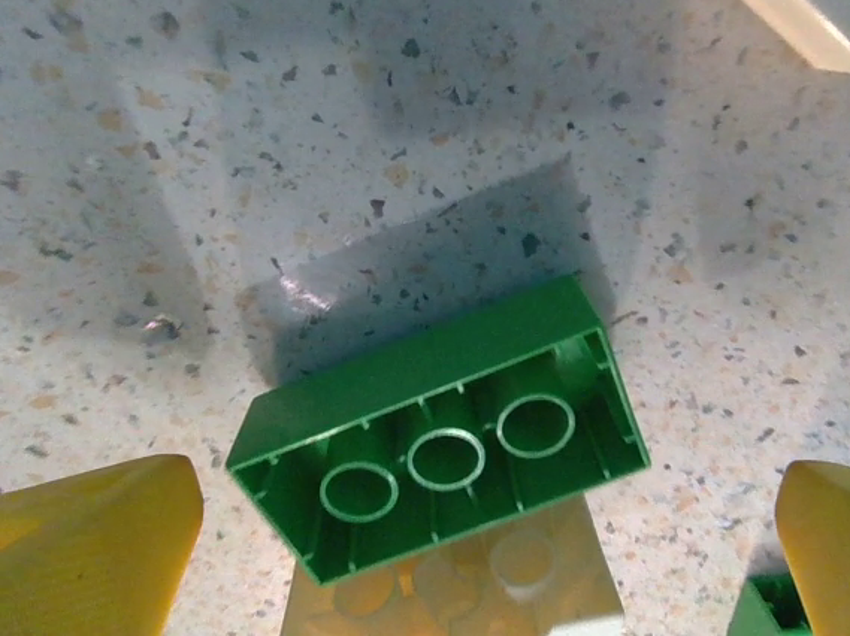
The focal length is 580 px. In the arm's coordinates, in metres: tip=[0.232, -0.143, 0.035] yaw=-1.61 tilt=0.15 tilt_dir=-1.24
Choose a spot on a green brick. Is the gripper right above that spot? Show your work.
Green brick: at (486, 418)
Going straight down, the gripper lands at: (482, 469)
Gap right in the picture ≈ 0.001 m
Gap up in the picture ≈ 0.006 m
Picture right, in the arm's axes = (cos(yaw), sin(yaw)) = (cos(-1.61), sin(-1.61)) = (-0.039, -0.999)
Picture up, in the arm's axes = (-sin(yaw), cos(yaw)) = (0.999, -0.039)
Move = gap right · picture right + gap up · picture up = 0.001 · (-0.039, -0.999) + 0.006 · (0.999, -0.039) = (0.006, -0.001) m
Target = tip + move = (0.232, -0.143) + (0.006, -0.001) = (0.238, -0.144) m
Length of the move = √(0.006² + (-0.001)²) = 0.006 m
Lined up (within 0.02 m)? 0.006 < 0.02, so yes
